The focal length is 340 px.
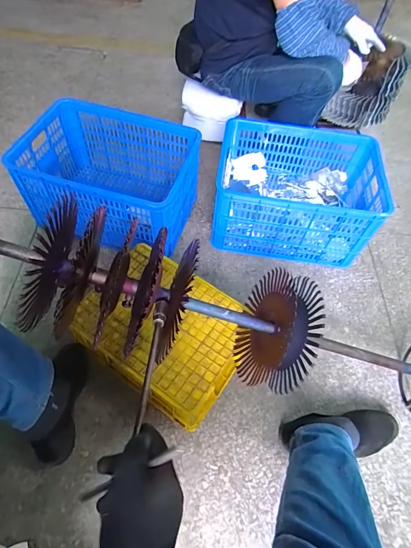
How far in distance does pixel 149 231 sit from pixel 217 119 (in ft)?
1.631

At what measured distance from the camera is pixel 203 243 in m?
1.056

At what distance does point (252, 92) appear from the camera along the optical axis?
3.269 feet

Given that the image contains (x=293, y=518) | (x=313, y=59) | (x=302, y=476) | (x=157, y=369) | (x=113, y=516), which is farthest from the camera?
(x=313, y=59)

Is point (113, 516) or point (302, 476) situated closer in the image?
point (113, 516)

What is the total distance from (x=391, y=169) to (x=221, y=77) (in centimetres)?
66.9

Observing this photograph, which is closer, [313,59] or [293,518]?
[293,518]

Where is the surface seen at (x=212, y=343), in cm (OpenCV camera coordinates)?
(1.6, 15.6, 76.0)

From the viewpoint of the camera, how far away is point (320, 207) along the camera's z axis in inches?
32.85

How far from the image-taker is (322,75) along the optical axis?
85.0 cm

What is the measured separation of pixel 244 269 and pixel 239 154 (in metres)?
0.365

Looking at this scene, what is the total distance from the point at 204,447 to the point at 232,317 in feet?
1.098

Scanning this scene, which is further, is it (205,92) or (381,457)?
(205,92)

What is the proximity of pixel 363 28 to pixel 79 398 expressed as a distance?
127.5 centimetres

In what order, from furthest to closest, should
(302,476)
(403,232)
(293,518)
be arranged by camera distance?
(403,232)
(302,476)
(293,518)

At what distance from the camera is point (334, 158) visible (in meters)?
1.005

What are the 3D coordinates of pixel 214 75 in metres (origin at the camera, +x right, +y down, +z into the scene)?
(0.026, -0.598, 1.014)

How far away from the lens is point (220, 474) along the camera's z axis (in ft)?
2.417

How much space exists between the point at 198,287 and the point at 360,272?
50.7 centimetres

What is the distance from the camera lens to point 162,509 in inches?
12.71

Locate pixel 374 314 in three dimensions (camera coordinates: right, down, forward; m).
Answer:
(0.468, 0.112, 0.933)

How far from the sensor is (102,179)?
45.86 inches

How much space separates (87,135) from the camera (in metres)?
1.060
